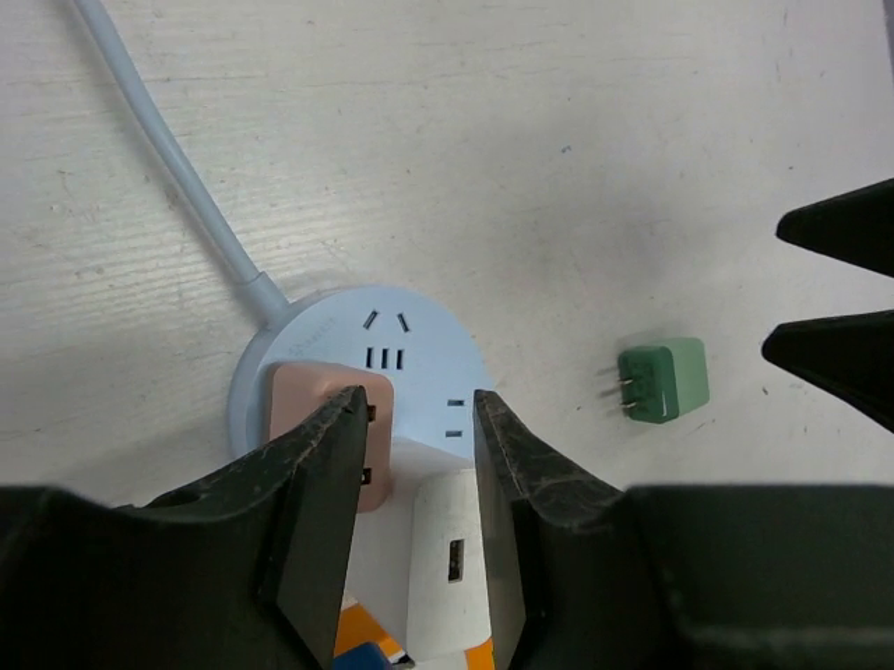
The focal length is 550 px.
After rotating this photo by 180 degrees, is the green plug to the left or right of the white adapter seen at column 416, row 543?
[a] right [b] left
[b] left
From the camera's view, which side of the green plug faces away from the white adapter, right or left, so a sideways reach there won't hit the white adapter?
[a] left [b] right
[b] right
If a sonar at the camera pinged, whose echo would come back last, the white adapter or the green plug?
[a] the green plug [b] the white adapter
[a] the green plug
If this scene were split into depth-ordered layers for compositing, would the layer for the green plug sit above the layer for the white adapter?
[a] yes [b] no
[b] no
